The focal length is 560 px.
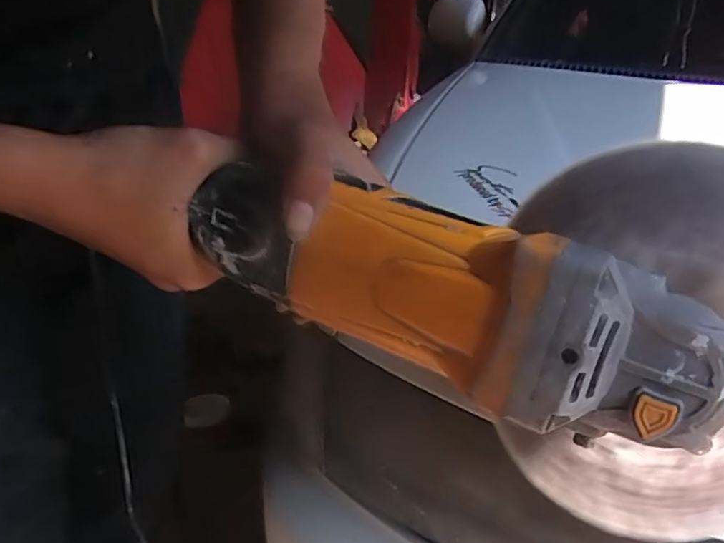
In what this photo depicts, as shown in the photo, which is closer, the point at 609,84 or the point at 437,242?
the point at 437,242

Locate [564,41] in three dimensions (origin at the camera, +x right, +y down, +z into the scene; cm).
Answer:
(50.6, -57.4, 133.6)

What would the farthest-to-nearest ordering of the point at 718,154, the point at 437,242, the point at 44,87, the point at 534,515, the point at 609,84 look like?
the point at 609,84 > the point at 44,87 > the point at 534,515 > the point at 718,154 > the point at 437,242

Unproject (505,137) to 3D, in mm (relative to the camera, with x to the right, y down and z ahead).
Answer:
(363, -338, 1371)

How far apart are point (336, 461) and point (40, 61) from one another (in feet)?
1.187

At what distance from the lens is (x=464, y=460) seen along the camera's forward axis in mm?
403

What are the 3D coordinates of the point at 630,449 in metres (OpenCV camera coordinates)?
(0.163, 0.108, 0.312)

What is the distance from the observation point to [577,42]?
1.313 meters

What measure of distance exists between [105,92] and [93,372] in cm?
22.1

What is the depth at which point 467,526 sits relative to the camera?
410 millimetres

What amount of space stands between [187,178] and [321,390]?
0.260m

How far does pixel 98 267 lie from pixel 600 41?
124.3cm

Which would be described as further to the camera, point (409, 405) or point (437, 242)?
point (409, 405)

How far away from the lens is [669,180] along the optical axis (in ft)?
0.991

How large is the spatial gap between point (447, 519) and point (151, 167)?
1.036ft

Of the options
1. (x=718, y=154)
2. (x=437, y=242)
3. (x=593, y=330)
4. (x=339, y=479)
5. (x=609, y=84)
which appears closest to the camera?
(x=593, y=330)

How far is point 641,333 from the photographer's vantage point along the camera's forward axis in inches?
9.10

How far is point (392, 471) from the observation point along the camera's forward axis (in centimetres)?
44.7

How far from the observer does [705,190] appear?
0.292 m

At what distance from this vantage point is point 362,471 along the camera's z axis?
0.470 meters

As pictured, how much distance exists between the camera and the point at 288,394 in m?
0.575

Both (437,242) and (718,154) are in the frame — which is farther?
(718,154)

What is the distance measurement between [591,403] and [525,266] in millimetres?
71
